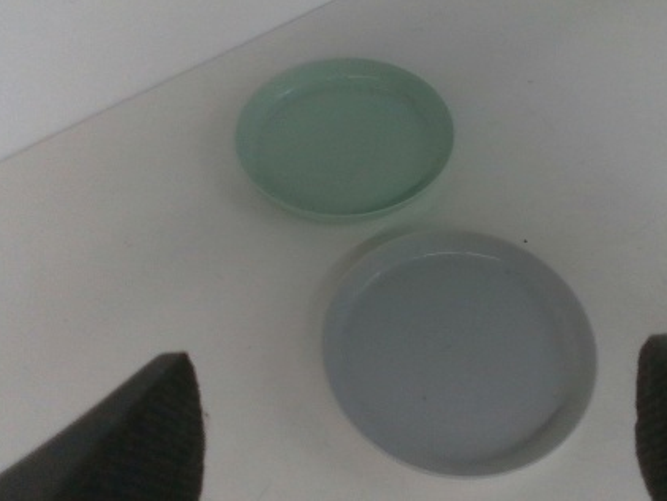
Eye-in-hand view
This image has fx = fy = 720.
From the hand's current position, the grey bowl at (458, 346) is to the right.
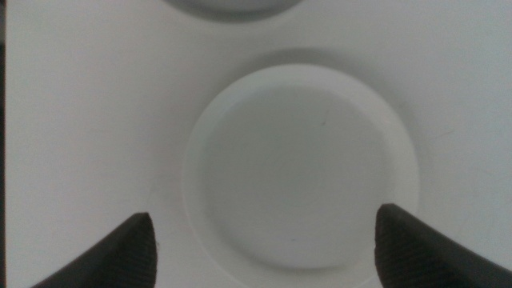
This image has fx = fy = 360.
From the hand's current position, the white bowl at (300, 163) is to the right.
